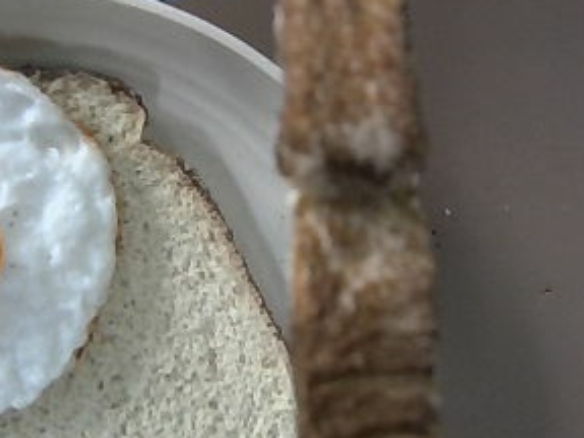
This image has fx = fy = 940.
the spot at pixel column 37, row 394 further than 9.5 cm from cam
Yes
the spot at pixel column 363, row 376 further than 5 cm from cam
Yes
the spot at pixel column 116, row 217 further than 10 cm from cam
Yes
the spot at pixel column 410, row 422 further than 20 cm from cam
No
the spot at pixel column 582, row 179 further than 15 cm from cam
Yes
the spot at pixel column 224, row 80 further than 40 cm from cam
No
